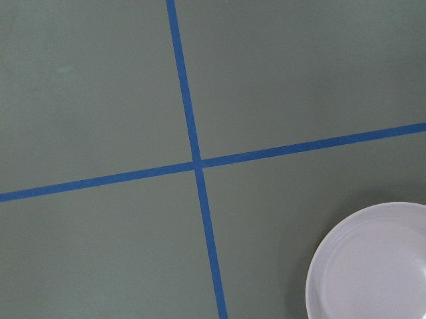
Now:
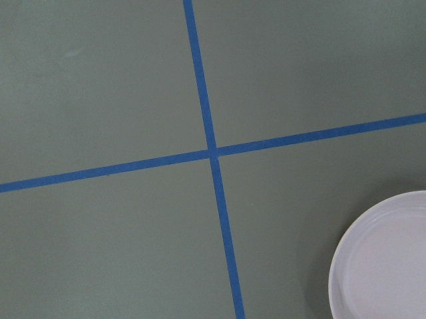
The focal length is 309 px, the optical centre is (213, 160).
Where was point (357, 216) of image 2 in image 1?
[336, 226]
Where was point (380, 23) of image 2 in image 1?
[359, 39]
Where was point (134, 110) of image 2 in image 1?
[122, 124]
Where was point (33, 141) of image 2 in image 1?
[28, 153]
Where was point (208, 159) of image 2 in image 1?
[193, 171]
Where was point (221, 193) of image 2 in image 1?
[206, 203]
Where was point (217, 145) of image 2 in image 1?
[202, 158]
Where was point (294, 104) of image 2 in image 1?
[275, 117]
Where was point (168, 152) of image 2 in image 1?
[155, 164]
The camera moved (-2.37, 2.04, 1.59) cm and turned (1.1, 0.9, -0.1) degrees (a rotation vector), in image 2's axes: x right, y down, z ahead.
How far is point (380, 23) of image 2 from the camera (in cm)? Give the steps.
Match in image 1: (359, 39)
Lens distortion: small
Without the rotation = (359, 39) rotated by (-1.1, -0.9, 0.1) degrees = (352, 47)
Disparity in x = 352 - 380 = -28 px
Pixels from centre = 352 - 213 = 139 px
Depth = (focal length * move right - pixels from centre * move ahead) / disparity = (309 * (-2.37) - 139 * 1.59) / (-28) = (-732.33 - 221.01) / (-28) = -953.34 / (-28) = 34.0 cm
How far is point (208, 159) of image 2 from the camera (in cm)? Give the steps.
Match in image 1: (193, 171)
Lens distortion: small
Without the rotation = (193, 171) rotated by (-1.1, -0.9, 0.1) degrees = (188, 177)
Disparity in x = 188 - 208 = -20 px
Pixels from centre = 188 - 213 = -25 px
Depth = (focal length * move right - pixels from centre * move ahead) / disparity = (309 * (-2.37) - (-25) * 1.59) / (-20) = (-732.33 - (-39.75)) / (-20) = -692.58 / (-20) = 34.6 cm
